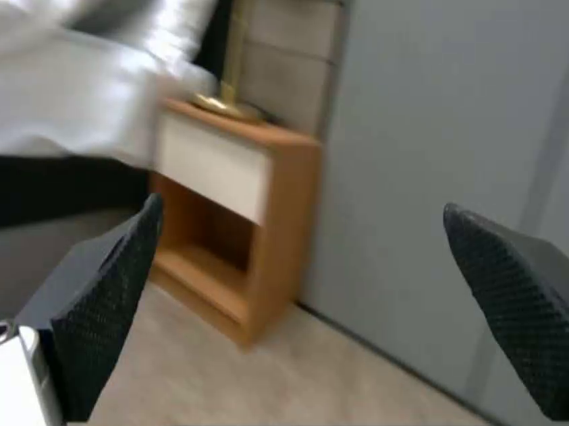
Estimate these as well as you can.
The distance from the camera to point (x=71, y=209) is 805 mm.
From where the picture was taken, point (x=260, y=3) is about 1041 mm away.
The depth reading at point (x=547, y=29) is 739 mm.
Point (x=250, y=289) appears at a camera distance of 829 mm.
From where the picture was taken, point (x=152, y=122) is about 891 mm away.
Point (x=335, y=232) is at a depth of 1023 mm.
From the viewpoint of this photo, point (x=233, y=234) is 1174 mm away.
